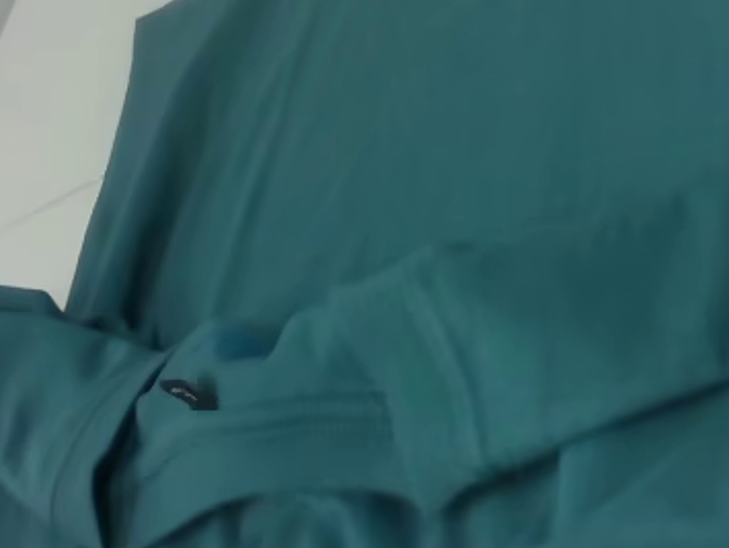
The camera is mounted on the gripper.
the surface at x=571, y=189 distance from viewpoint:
359 mm
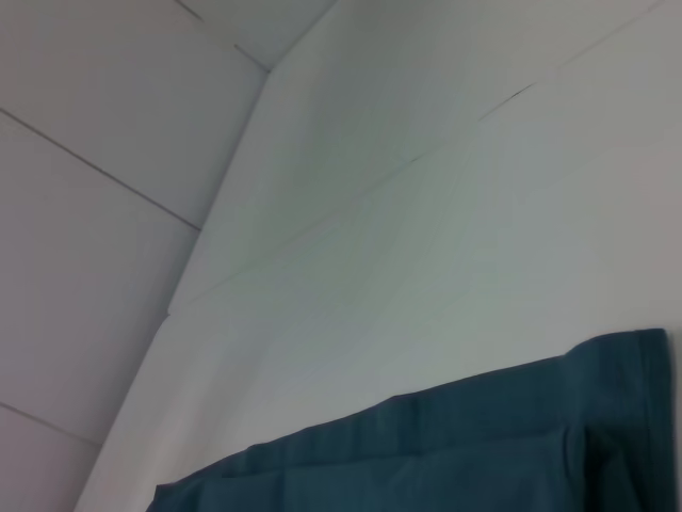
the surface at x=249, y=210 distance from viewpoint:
949 mm
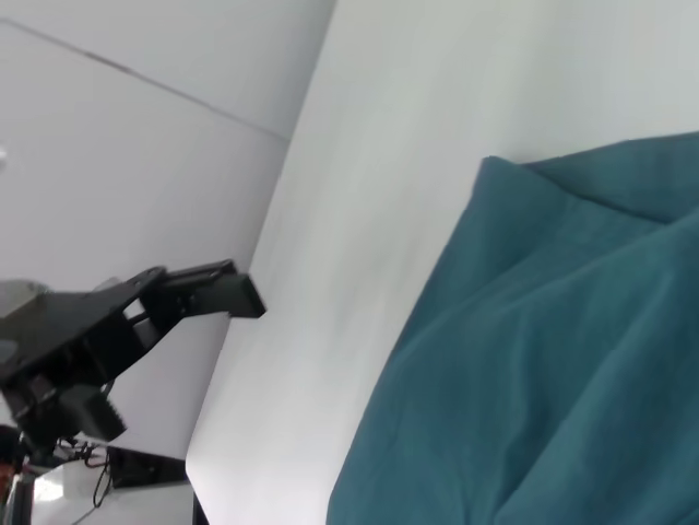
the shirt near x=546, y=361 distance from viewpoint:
283 mm
